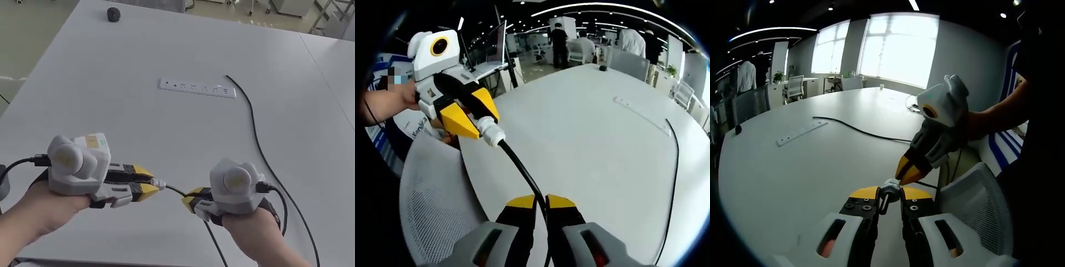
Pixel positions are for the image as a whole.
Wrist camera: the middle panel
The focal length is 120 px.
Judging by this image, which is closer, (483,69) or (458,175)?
(458,175)

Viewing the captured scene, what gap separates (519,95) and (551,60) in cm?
367.0

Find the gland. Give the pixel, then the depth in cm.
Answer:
(492,131), 10.1 cm

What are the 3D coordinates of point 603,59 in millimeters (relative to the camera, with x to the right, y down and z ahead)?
(2522, -2981, 3189)

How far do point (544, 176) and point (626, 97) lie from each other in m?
0.509

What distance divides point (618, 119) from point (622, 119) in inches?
0.79

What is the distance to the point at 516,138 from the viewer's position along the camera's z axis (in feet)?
1.067

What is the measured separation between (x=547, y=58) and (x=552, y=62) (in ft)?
0.921

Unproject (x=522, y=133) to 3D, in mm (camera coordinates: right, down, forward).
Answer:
(-43, -12, 334)

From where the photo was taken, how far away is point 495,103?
498 millimetres

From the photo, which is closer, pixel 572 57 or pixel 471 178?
pixel 471 178

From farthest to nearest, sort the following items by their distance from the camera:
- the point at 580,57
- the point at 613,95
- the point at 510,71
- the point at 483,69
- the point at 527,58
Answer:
the point at 527,58, the point at 580,57, the point at 510,71, the point at 483,69, the point at 613,95

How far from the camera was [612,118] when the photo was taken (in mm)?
323

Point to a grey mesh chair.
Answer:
(432, 205)

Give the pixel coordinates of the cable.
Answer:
[519, 164]

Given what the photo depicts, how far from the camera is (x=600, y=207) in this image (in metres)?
0.168

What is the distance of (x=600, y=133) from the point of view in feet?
0.952

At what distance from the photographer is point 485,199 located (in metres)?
0.211

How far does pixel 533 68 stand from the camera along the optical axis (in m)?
3.437

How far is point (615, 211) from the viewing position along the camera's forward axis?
15.3cm
